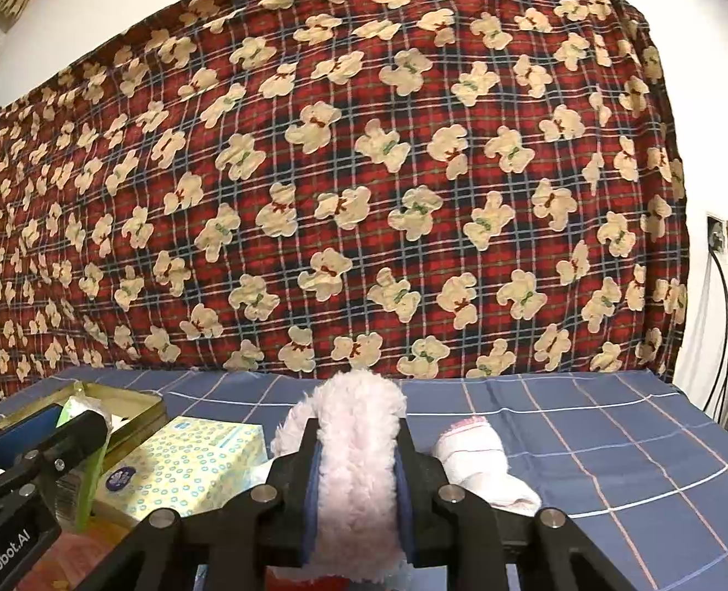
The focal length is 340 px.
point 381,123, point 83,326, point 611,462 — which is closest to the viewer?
point 611,462

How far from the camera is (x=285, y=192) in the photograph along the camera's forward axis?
1.437 ft

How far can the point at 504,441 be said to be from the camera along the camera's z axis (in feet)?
0.967

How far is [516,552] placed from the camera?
57 mm

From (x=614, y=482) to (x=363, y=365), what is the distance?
0.370 metres

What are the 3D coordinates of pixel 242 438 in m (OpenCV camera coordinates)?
(-0.091, 0.105, 0.225)

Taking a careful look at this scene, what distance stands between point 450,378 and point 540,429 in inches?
7.09

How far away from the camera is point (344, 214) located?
44.4cm

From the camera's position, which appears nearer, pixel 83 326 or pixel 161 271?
pixel 161 271

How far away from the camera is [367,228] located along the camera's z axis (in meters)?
0.446

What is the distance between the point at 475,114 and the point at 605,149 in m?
0.221

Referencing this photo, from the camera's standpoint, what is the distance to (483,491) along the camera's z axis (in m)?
0.170

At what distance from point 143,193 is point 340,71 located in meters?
0.355

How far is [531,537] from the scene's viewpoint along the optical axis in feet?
0.191

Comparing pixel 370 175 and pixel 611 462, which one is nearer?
pixel 611 462

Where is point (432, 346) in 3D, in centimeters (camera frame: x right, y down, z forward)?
(9.9, 7.2, 47.6)

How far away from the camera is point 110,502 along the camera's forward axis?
13.5cm

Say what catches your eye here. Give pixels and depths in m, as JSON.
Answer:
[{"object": "yellow dotted tissue box", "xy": [185, 471], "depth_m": 0.175}, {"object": "rolled white sock", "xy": [482, 466], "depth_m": 0.198}, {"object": "blue checked cloth", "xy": [596, 457], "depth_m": 0.243}]
